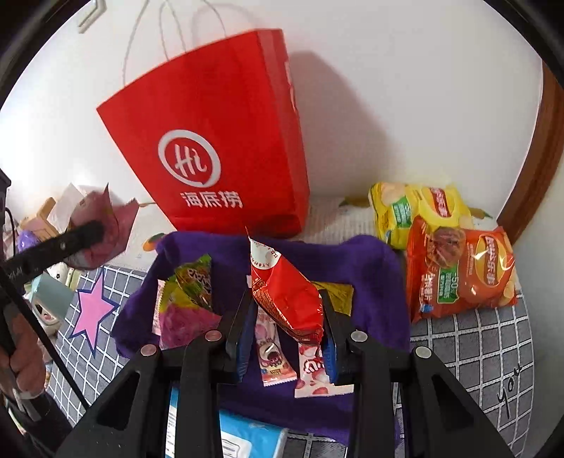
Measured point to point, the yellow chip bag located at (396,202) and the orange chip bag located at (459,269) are 0.122 meters apart.
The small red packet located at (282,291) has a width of 0.025 meters.
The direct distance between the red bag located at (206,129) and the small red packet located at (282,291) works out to 0.174 meters.
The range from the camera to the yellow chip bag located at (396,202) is 0.261 meters.
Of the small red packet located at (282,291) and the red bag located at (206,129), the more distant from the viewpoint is the red bag.
